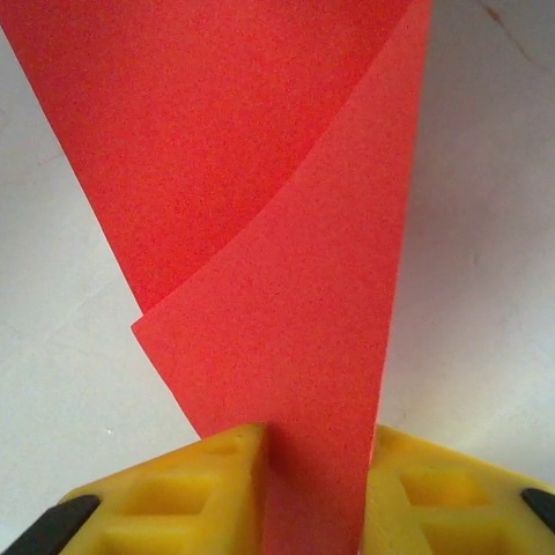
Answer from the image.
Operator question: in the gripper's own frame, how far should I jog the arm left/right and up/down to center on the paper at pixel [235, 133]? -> To line the gripper up with the paper at pixel [235, 133] in its own frame, it should move 1.7 centimeters left and 5.7 centimeters up.
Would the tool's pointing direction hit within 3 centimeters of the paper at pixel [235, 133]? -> no
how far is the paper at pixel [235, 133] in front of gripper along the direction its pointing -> Measured along the approach axis, the fingertips are short of the paper at pixel [235, 133] by 3.8 centimeters.
